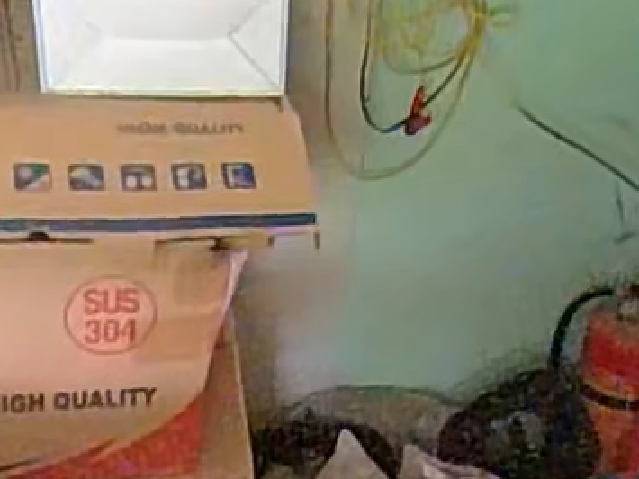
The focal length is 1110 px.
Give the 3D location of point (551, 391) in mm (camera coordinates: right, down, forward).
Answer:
(366, 240, 1745)

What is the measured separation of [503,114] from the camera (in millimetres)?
1627

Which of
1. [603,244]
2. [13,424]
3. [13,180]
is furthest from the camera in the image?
[603,244]

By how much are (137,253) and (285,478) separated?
722 millimetres

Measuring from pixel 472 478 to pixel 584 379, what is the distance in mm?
310

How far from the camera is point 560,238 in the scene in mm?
1703

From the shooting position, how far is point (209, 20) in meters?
0.990

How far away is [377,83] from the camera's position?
4.872 feet

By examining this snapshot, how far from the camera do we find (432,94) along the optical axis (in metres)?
1.517

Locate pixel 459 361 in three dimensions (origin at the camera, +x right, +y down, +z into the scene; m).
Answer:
(0.219, 0.189, 1.731)

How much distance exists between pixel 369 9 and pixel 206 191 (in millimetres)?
572

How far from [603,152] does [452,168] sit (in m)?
0.275

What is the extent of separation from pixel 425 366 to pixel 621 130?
479mm

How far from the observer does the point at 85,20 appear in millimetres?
976

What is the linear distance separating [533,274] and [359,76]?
0.458m

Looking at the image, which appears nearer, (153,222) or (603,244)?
(153,222)

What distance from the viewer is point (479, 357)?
68.36 inches

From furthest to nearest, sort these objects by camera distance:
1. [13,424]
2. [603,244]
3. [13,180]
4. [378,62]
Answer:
[603,244] > [378,62] > [13,424] > [13,180]

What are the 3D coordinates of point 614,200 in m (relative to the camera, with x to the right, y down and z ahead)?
(0.447, -0.058, 1.664)

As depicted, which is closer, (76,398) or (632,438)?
(76,398)

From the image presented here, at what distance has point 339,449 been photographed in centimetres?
158.5

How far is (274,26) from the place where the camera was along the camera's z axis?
39.60 inches

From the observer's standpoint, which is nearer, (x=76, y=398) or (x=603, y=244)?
(x=76, y=398)
